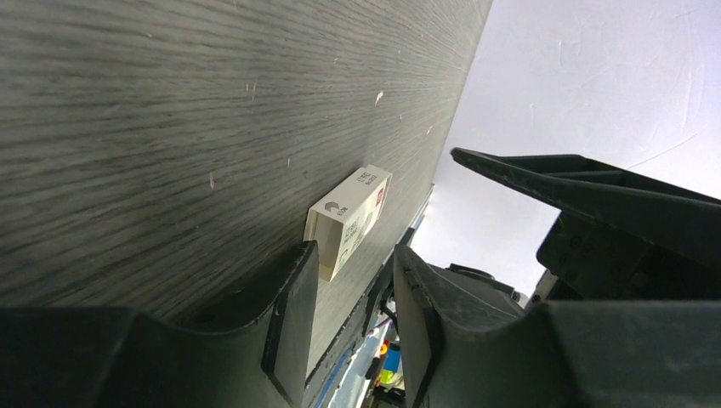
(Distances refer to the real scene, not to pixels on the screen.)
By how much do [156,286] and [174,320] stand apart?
0.01 meters

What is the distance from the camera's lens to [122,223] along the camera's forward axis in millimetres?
63

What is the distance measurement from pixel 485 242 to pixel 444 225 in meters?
0.09

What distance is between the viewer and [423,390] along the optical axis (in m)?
0.07

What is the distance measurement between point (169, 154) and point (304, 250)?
0.230ft

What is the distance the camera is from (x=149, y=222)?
2.69 inches

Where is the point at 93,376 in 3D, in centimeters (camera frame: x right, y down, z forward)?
(-2.2, 1.4, 3.0)

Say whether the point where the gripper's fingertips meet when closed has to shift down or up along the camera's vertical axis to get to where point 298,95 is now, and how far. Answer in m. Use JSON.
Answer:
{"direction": "up", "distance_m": 0.049}

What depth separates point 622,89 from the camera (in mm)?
595

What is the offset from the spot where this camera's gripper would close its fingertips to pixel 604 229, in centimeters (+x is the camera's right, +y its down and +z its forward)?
(11.9, -0.7, 2.4)

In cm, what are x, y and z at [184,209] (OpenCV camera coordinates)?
(-3.7, 0.1, 7.6)

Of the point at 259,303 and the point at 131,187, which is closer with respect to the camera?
the point at 131,187

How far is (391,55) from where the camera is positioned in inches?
6.93

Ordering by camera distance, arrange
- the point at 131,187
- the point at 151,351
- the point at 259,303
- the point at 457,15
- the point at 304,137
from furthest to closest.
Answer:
the point at 457,15 → the point at 304,137 → the point at 259,303 → the point at 131,187 → the point at 151,351

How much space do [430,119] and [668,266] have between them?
0.27m

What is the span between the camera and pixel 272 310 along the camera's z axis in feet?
0.26

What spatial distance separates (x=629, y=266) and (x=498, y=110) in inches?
21.95

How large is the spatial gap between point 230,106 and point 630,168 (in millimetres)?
736

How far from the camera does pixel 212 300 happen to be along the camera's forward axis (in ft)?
0.33

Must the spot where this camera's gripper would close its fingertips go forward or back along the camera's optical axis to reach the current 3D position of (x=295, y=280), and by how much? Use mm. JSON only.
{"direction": "back", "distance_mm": 50}

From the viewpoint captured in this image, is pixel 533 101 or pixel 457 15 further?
pixel 533 101

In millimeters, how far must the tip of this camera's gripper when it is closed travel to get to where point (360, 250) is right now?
121

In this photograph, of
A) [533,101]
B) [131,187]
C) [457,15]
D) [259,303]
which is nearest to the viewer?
[131,187]

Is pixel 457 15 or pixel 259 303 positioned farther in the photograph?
pixel 457 15

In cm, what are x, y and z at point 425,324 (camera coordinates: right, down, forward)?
(1.3, 2.3, 7.1)

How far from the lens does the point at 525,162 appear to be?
0.585 ft

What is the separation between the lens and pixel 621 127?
0.61 metres
